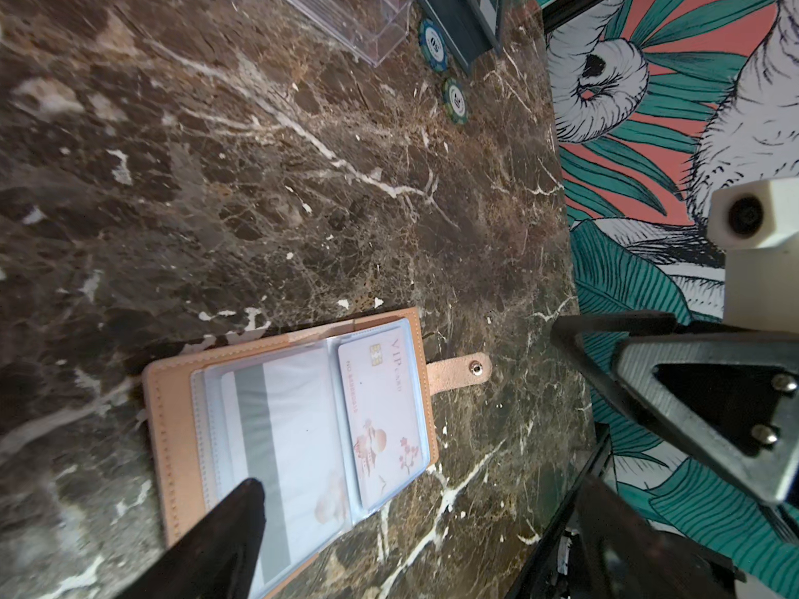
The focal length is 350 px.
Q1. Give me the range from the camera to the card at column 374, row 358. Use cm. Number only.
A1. 20.5

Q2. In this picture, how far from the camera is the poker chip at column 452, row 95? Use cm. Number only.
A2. 32.7

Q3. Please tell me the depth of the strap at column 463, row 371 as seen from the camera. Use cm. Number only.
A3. 26.6

